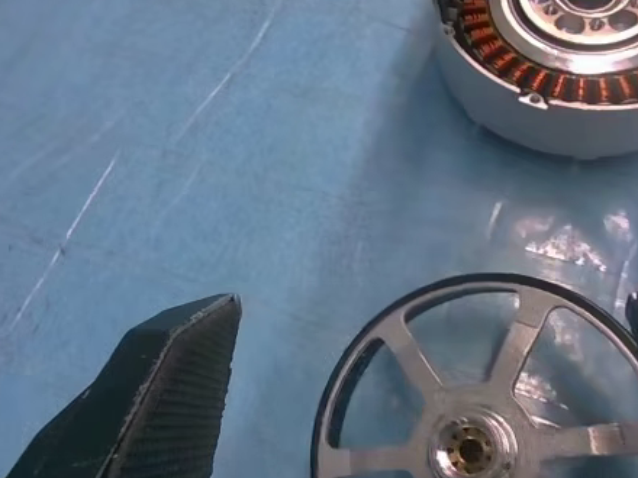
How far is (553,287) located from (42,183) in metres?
0.177

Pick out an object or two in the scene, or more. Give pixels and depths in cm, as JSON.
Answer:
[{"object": "rotor", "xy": [500, 449], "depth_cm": 12.6}, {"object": "motor housing", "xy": [601, 29], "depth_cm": 15.6}]

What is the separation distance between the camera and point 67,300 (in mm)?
192

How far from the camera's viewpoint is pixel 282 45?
215 millimetres

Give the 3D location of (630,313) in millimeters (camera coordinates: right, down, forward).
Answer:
(55, 13, 95)

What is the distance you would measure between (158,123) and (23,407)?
10.5 centimetres

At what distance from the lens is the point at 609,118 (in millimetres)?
146

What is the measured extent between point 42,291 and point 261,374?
0.273ft

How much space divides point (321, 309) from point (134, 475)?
107 millimetres

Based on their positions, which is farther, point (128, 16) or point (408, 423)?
point (128, 16)

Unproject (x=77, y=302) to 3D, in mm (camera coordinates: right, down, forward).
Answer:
(-78, 21, 191)

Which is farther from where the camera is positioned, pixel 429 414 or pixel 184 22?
pixel 184 22

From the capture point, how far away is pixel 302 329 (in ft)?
0.551

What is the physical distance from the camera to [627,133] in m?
0.152

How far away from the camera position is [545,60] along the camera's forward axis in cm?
15.7

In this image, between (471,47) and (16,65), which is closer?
(471,47)

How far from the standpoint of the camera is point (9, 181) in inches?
8.56

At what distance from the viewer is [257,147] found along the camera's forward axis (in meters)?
0.199
